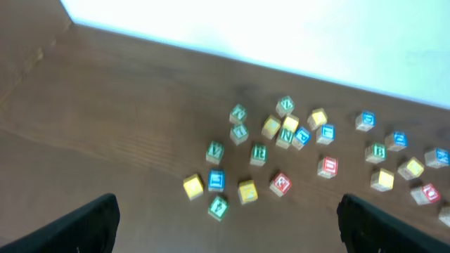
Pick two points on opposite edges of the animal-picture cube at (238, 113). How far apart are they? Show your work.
True size ≈ 4.2 cm
Edge pixels: (234, 123), (242, 106)
Size in pixels = sqrt((242 - 234)^2 + (123 - 106)^2) = 19 px
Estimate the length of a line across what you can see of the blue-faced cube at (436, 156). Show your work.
True size ≈ 4.7 cm
Edge pixels: (436, 148), (436, 168)
Size in pixels = 168 - 148 = 20 px
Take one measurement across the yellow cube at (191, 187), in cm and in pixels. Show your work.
True size ≈ 3.2 cm
Edge pixels: (185, 190), (201, 183)
Size in pixels = sqrt((201 - 185)^2 + (190 - 183)^2) = 17 px
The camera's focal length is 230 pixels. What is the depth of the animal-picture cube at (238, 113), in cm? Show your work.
Depth = focal length * true size / size in pixels = 230 * 4.2 / 19 = 50.8 cm
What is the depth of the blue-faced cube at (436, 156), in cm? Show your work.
Depth = focal length * true size / size in pixels = 230 * 4.7 / 20 = 54.0 cm
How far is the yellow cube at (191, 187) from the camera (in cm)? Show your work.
Depth = focal length * true size / size in pixels = 230 * 3.2 / 17 = 43.3 cm
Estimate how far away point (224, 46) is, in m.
0.610
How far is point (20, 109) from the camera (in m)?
0.515
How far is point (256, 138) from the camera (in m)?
0.534
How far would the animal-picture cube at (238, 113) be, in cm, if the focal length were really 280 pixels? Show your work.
Depth = focal length * true size / size in pixels = 280 * 4.2 / 19 = 61.9 cm
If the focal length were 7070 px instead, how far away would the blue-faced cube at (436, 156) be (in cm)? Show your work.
Depth = focal length * true size / size in pixels = 7070 * 4.7 / 20 = 1661.5 cm
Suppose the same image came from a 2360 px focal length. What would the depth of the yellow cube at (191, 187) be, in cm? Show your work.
Depth = focal length * true size / size in pixels = 2360 * 3.2 / 17 = 444.2 cm
